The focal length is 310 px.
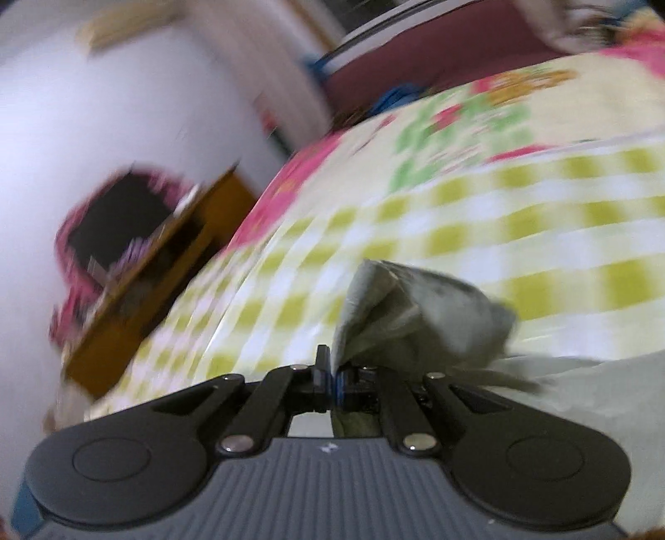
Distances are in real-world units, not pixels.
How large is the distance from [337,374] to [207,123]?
2319 millimetres

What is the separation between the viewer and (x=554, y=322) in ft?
0.701

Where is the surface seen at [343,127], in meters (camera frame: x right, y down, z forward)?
(0.097, -0.965, 1.839)

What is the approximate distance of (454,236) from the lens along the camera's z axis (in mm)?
378

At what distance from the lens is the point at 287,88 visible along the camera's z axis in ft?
6.524

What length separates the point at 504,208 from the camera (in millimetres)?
350

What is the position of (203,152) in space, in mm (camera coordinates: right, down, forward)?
(-870, -864, 1911)

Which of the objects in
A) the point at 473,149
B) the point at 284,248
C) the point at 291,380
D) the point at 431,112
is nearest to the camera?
the point at 291,380

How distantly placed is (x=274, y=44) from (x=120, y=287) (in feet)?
6.402

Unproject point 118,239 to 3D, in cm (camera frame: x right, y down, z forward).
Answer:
(-107.2, -18.8, 131.6)

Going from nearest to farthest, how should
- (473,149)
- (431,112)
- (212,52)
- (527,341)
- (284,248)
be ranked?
(527,341)
(473,149)
(284,248)
(431,112)
(212,52)

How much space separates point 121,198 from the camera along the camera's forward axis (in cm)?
137.5

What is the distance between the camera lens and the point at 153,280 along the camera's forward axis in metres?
1.271

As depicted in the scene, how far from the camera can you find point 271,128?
2.296m

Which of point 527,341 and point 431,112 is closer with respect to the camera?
point 527,341

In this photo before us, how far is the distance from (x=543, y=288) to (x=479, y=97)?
2.241ft

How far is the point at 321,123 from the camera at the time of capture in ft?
6.906

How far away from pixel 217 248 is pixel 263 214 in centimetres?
54.9

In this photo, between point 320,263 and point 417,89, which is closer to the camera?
point 320,263

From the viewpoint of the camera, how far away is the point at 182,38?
1.708 m

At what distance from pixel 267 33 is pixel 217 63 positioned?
50.2cm

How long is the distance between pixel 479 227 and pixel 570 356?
0.217 m

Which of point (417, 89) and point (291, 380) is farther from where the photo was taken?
point (417, 89)
